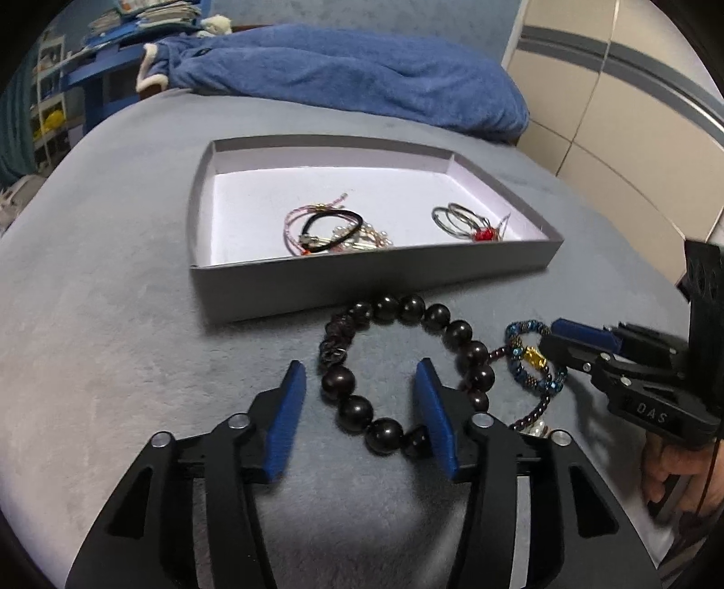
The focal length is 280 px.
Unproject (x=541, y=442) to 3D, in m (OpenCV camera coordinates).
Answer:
(0.055, 0.044, 0.064)

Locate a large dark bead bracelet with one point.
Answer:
[398, 363]

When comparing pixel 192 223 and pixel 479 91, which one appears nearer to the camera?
pixel 192 223

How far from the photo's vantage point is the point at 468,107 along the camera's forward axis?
0.729 m

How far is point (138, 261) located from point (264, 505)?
0.514 ft

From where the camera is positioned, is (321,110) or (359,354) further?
(321,110)

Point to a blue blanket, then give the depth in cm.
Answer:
[353,77], 66.9 cm

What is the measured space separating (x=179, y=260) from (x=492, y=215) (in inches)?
11.80

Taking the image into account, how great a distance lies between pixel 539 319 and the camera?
0.584ft

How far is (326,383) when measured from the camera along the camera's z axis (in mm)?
106

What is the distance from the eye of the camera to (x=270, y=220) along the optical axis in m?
0.184

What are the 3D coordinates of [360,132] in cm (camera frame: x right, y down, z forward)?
(-0.3, -29.6, 43.2)

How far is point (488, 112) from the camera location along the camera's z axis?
28.41 inches

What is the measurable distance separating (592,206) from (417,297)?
34.78 inches

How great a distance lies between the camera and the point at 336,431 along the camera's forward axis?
0.331ft

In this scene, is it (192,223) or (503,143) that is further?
(503,143)

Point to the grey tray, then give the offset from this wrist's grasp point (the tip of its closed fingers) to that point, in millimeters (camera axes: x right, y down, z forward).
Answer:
[362,286], offset (0, -41, 7)

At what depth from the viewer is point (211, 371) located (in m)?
0.105

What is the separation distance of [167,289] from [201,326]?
0.036 meters

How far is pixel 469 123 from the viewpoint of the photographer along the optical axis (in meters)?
0.751
